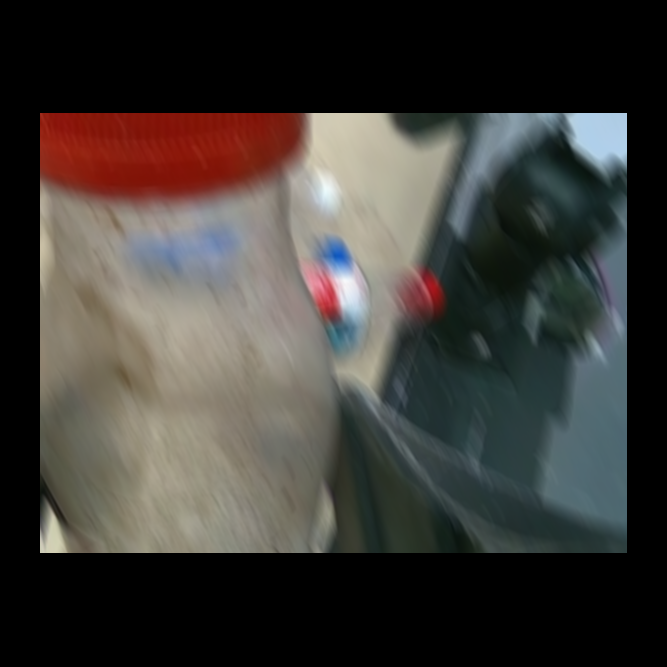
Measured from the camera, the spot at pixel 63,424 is 105 millimetres away.
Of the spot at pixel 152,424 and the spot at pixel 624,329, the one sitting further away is the spot at pixel 624,329.
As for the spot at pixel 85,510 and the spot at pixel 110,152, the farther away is the spot at pixel 85,510.
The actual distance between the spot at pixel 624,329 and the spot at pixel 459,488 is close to 548 millimetres.
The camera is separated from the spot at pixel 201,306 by 93 millimetres.
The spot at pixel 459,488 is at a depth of 91 millimetres.
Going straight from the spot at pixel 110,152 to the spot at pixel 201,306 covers 29 millimetres.
